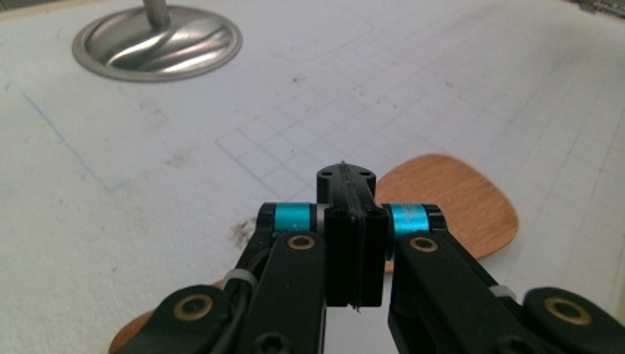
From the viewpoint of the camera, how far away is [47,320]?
0.454ft

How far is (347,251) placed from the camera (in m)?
0.07

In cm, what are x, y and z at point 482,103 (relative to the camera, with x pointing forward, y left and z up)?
(28.7, -15.3, 6.6)

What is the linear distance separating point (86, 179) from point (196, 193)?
67mm

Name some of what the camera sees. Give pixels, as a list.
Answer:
- blade (448, 207)

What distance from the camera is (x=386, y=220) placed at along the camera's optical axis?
7.2cm

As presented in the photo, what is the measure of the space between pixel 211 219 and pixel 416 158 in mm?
139

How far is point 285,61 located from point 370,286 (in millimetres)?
268

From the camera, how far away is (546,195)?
220 millimetres

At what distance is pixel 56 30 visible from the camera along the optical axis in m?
0.30

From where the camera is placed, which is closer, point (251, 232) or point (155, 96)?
point (251, 232)

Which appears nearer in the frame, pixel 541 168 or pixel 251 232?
pixel 251 232

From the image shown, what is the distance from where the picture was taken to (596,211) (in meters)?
0.21

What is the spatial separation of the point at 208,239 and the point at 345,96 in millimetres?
166

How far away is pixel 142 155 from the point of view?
0.677 ft

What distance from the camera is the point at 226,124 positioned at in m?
0.23

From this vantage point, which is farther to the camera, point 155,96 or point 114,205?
point 155,96

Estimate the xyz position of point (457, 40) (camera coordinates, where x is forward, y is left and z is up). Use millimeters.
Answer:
(371, -169, 159)
